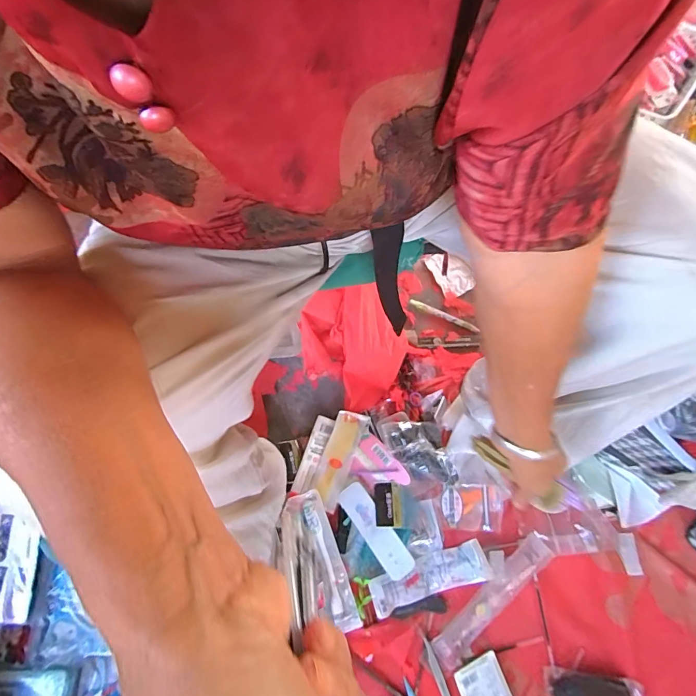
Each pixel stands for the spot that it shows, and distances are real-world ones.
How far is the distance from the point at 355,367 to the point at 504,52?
1.692 feet

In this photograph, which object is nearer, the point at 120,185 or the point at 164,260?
the point at 120,185

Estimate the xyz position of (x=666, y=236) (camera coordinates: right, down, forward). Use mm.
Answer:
(209, -73, 262)

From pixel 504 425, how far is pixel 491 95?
0.984 feet

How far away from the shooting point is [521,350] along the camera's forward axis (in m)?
0.297

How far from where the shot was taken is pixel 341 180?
19.2 cm

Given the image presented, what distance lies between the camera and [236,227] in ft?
0.739

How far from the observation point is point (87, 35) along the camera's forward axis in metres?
0.111

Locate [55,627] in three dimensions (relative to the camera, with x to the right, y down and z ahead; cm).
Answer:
(-39.1, 37.4, 53.4)

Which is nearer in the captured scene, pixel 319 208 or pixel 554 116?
pixel 554 116

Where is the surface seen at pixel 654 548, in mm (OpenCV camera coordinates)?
(462, 303, 610)

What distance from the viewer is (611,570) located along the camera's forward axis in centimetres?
59.6

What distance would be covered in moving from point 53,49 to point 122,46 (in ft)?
0.068

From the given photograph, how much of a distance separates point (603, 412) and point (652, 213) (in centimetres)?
26.1

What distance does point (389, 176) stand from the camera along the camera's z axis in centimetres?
20.5

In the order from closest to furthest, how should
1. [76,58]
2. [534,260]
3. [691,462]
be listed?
[76,58]
[534,260]
[691,462]

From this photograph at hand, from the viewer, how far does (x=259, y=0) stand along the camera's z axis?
12.6 cm

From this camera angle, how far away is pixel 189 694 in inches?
4.34

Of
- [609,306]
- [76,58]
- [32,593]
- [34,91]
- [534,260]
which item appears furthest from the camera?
[32,593]

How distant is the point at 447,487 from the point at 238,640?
21.17 inches

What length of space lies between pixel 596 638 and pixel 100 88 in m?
0.793

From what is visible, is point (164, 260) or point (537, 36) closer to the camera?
point (537, 36)

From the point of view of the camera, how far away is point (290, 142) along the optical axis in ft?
0.546
